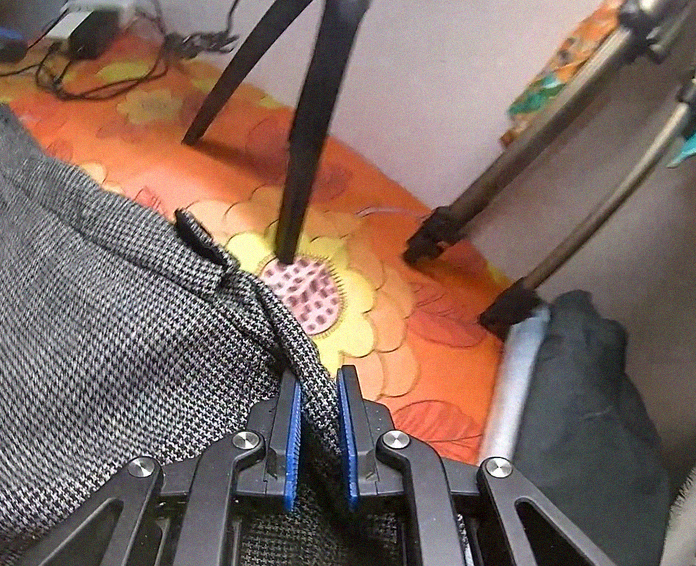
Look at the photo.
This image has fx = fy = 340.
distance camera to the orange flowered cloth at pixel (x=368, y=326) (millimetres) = 212
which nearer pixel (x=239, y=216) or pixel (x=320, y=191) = pixel (x=239, y=216)
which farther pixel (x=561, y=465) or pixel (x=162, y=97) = pixel (x=162, y=97)
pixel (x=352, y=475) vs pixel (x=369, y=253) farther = pixel (x=369, y=253)
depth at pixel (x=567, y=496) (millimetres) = 134
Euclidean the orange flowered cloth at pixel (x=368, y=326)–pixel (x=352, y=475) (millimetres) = 143
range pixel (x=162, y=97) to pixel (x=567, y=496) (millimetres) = 432
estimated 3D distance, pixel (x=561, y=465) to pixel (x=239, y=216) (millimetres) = 253
